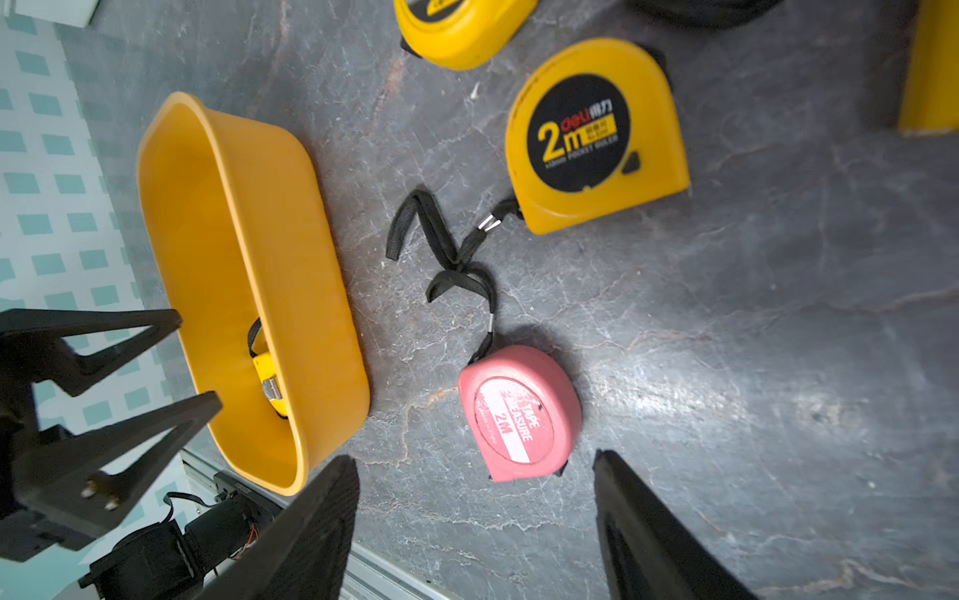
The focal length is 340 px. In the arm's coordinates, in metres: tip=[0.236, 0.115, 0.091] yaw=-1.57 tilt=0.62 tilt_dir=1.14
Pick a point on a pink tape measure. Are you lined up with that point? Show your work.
Pink tape measure: pixel (517, 394)
Going straight down, the gripper lands at: (560, 379)
Gap right in the picture ≈ -0.017 m
Gap up in the picture ≈ -0.009 m
Picture right, in the arm's axes = (cos(yaw), sin(yaw)) = (cos(-1.57), sin(-1.57)) = (0.001, -1.000)
Picture up, in the arm's axes = (-sin(yaw), cos(yaw)) = (1.000, 0.001)
Move = gap right · picture right + gap up · picture up = -0.017 · (0.001, -1.000) + (-0.009) · (1.000, 0.001) = (-0.009, 0.017) m
Goal = tip + move = (0.236, 0.115) + (-0.009, 0.017) = (0.227, 0.132) m
Distance to move = √((-0.009)² + 0.017²) = 0.019 m
Lined up (within 0.02 m)? 0.019 < 0.02, so yes
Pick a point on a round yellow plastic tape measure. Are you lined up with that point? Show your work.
Round yellow plastic tape measure: pixel (594, 142)
Going straight down, the gripper lands at: (560, 379)
Gap right in the picture ≈ 0.013 m
Gap up in the picture ≈ 0.092 m
Picture right, in the arm's axes = (cos(yaw), sin(yaw)) = (cos(-1.57), sin(-1.57)) = (0.001, -1.000)
Picture up, in the arm's axes = (-sin(yaw), cos(yaw)) = (1.000, 0.001)
Move = gap right · picture right + gap up · picture up = 0.013 · (0.001, -1.000) + 0.092 · (1.000, 0.001) = (0.092, -0.013) m
Goal = tip + move = (0.236, 0.115) + (0.092, -0.013) = (0.328, 0.102) m
Distance to move = √(0.092² + (-0.013)²) = 0.093 m
Lined up (within 0.02 m)? 0.093 ≥ 0.02, so no
